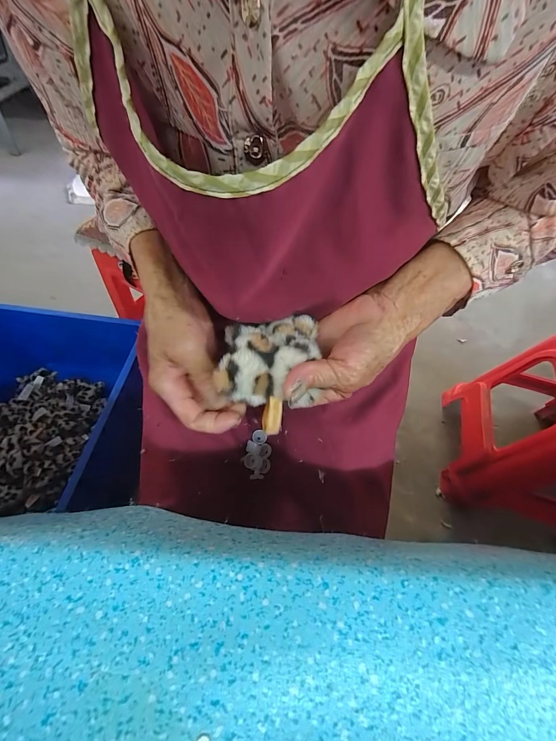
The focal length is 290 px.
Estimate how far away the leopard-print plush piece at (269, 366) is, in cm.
23.3
